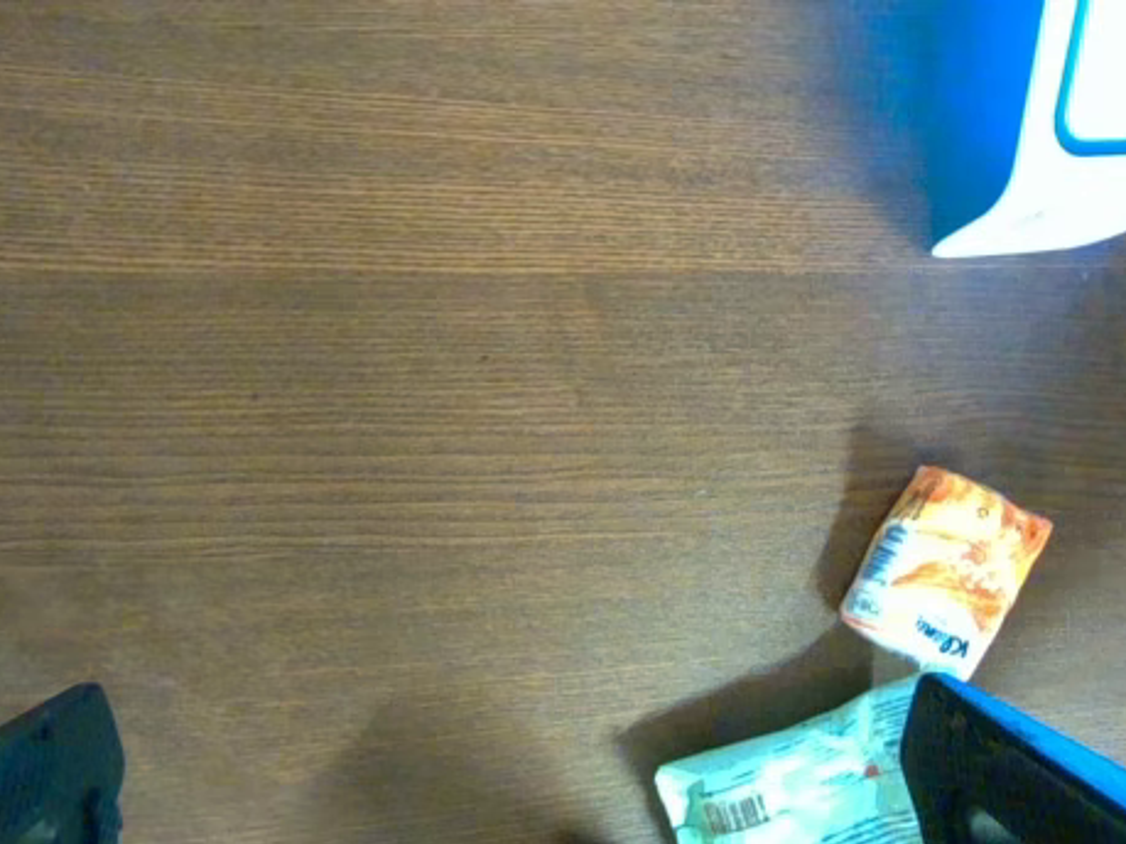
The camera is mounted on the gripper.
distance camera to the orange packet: 31.7 centimetres
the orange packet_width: 6.0 centimetres
